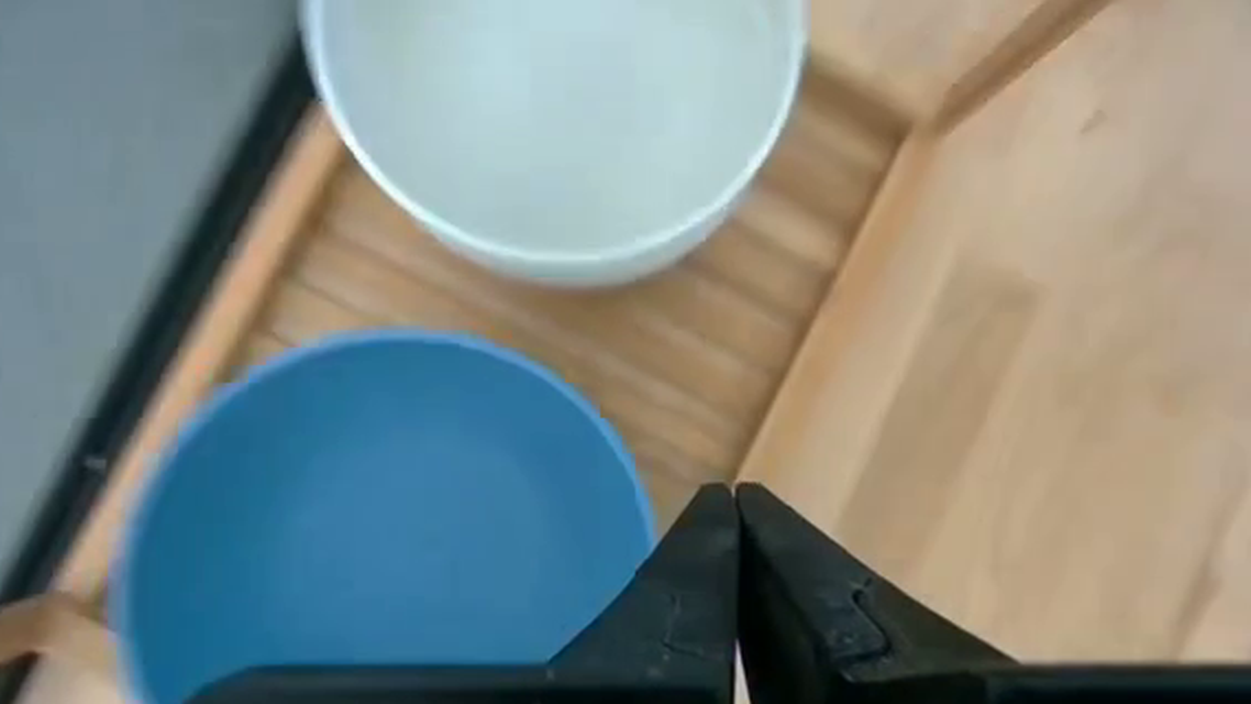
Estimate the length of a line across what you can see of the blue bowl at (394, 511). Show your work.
Physical size ≈ 13.7 cm
Edges: (118, 557), (631, 465)
Apparent size = √((631 - 118)² + (557 - 465)²) = 521 px
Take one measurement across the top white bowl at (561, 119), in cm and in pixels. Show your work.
Physical size ≈ 12.5 cm
Edges: (346, 140), (775, 140)
Apparent size = 775 - 346 = 429 px
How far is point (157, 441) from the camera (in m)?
0.294
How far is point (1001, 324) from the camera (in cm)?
35.4
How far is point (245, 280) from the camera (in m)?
0.299
